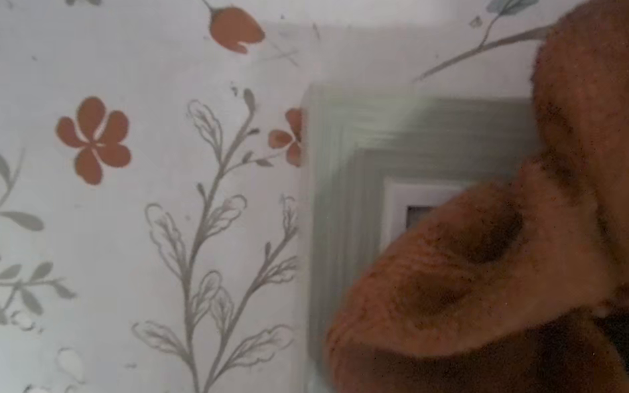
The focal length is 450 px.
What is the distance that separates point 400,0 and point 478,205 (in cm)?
4.9

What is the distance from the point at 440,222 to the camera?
0.287ft

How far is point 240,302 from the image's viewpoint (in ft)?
0.36

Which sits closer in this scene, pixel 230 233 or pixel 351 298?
pixel 351 298

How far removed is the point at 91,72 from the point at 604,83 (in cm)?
10.1

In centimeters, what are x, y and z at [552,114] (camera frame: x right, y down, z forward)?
(4.1, -1.3, 7.7)

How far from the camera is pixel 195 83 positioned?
0.10 metres

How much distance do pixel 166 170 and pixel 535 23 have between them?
0.09 m

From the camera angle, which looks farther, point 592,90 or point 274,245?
point 274,245

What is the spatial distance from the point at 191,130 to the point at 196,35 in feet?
0.07

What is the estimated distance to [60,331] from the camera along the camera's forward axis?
4.22 inches

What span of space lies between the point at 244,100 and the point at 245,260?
0.04 m

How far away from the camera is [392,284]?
8.5cm

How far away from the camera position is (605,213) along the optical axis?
0.238 feet

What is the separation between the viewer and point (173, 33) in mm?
103

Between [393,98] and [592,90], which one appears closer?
[592,90]

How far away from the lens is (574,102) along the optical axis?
7.3cm

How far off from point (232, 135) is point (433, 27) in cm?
5.3

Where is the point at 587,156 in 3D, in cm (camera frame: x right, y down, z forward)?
(4.4, -0.6, 7.2)

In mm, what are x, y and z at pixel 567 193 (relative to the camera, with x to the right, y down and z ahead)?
(43, 0, 75)

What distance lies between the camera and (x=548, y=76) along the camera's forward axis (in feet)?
0.25
